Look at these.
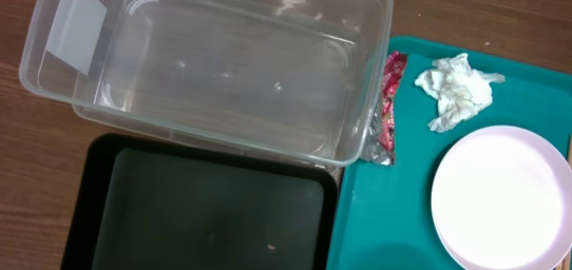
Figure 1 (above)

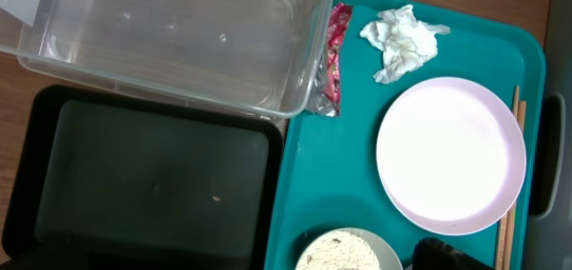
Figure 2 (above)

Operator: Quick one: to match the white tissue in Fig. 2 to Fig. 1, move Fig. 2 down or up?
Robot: down
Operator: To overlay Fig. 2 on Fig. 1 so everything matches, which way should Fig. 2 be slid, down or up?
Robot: down
